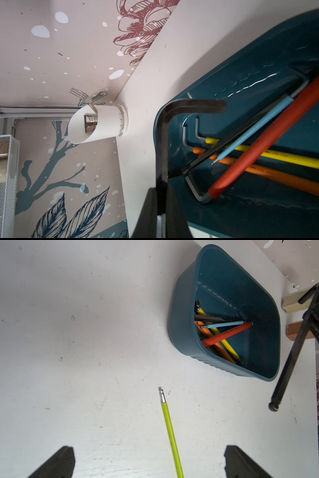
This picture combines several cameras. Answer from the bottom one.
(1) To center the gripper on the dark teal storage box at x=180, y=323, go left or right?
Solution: right
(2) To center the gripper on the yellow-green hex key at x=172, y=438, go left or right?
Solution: right
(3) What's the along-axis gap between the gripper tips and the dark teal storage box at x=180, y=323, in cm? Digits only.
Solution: 16.9
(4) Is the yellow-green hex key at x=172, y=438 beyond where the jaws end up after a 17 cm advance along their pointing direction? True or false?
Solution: False.
